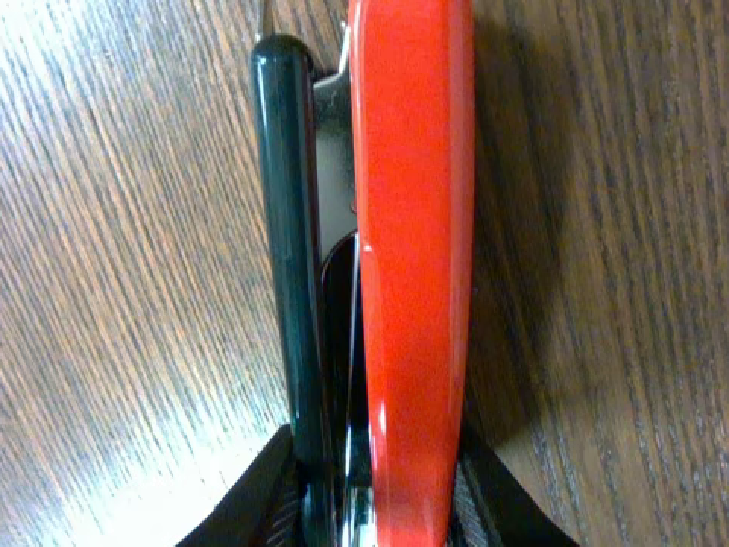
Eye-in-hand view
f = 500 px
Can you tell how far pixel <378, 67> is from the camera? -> Close to 6.1 cm.
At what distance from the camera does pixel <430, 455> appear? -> Estimated at 7.4 cm.
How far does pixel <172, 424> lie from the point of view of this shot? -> Roughly 10.8 cm.
